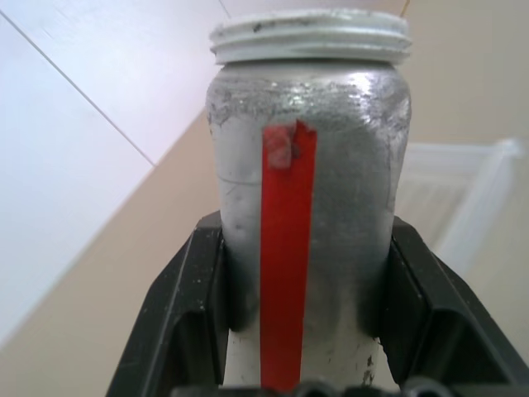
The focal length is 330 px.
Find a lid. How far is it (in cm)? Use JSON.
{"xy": [300, 33], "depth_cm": 5.7}
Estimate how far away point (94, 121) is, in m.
0.53
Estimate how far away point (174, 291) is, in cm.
6.3
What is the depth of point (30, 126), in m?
0.46
